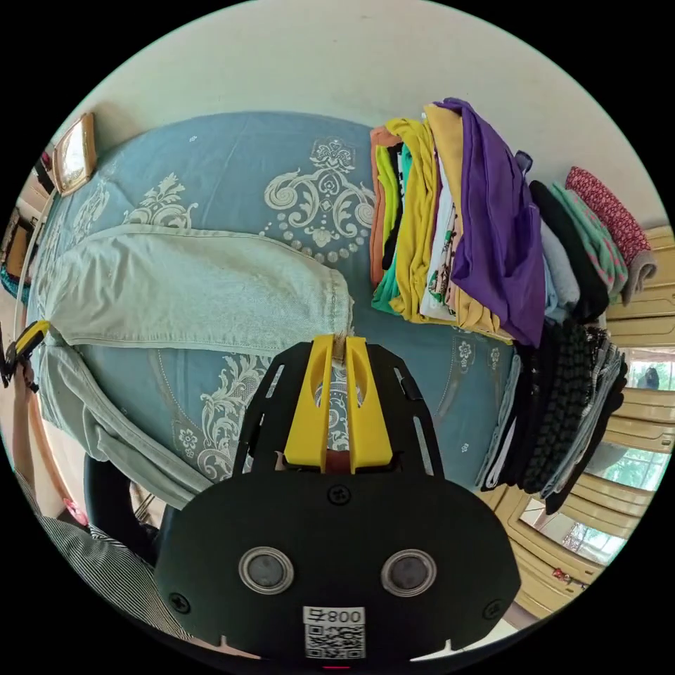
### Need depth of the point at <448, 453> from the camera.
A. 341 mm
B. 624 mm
A

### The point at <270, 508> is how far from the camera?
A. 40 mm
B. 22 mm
A

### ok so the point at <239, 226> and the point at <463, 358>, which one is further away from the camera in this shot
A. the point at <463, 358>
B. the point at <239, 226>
A

